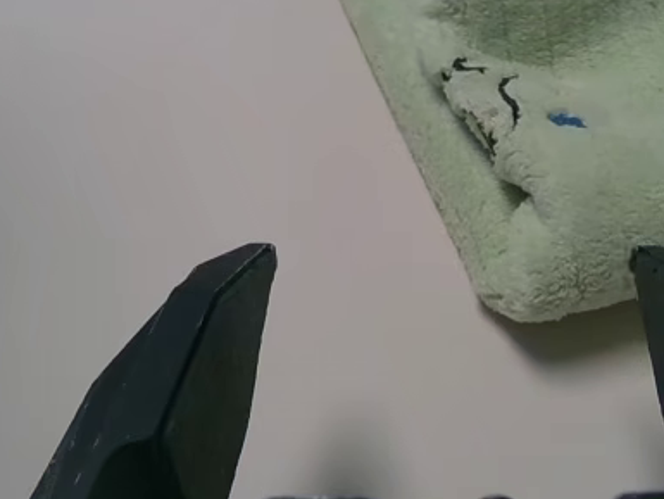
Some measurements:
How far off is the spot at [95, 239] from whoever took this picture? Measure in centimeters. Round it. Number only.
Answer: 21
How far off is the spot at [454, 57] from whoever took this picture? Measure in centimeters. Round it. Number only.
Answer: 20
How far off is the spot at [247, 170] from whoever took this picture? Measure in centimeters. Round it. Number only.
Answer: 22
